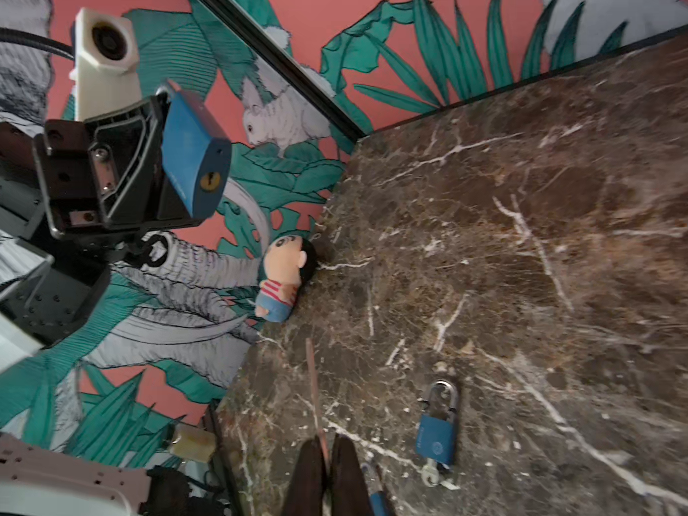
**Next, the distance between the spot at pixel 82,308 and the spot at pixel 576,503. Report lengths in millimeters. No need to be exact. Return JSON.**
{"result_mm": 418}

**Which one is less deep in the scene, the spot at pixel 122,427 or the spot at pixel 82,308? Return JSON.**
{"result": "spot at pixel 82,308"}

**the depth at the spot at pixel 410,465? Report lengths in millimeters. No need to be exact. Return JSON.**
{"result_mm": 340}

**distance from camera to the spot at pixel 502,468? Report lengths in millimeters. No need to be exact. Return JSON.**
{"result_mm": 281}

